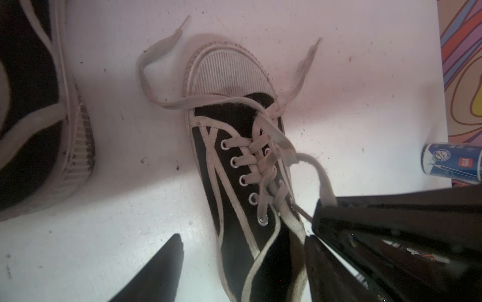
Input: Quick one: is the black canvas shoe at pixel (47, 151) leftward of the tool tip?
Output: Yes
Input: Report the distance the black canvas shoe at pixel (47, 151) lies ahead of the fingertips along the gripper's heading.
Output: ~0.6 in
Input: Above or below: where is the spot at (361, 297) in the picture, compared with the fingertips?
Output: Below
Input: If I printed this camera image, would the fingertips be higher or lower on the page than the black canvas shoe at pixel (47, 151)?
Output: Lower
